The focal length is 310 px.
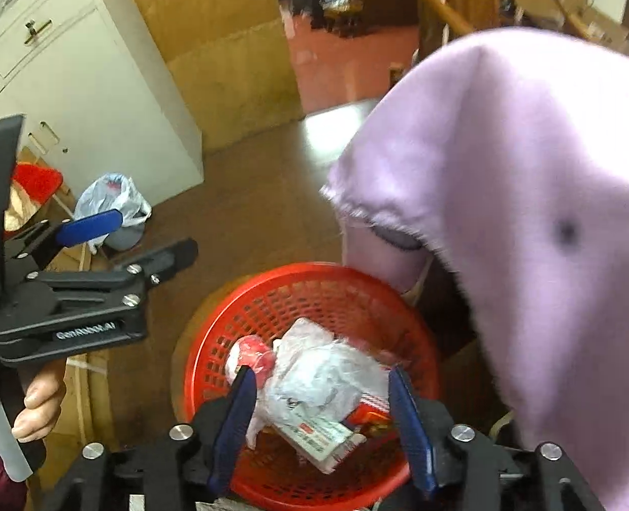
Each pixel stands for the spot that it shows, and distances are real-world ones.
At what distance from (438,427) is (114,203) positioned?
112.4 cm

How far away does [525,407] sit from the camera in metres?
0.095

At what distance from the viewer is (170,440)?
0.064 m

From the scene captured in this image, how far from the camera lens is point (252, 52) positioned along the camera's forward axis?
113.8 cm

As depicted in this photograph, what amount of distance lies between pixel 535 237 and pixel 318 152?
123.2 centimetres

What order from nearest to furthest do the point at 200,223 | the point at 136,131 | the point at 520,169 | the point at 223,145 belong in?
the point at 520,169
the point at 136,131
the point at 200,223
the point at 223,145

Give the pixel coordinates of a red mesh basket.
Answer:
(272, 279)

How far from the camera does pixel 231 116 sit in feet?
4.449

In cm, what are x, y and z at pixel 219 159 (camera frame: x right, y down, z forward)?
(-42.1, -43.4, 131.0)

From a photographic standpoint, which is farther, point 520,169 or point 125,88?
point 125,88

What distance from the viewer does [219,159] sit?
1.314 metres

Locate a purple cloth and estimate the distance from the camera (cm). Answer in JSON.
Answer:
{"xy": [551, 253], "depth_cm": 8.2}

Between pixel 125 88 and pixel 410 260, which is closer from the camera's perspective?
pixel 410 260

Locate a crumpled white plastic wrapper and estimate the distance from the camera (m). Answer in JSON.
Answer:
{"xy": [328, 370], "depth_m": 0.258}

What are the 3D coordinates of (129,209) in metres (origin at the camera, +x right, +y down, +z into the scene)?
(-0.648, -0.180, 0.959)

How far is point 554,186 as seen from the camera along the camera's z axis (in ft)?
0.258

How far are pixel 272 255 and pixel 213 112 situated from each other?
81.9cm

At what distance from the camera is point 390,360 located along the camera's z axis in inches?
10.56

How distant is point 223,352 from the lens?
27.2 centimetres

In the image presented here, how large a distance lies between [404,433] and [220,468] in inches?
2.27
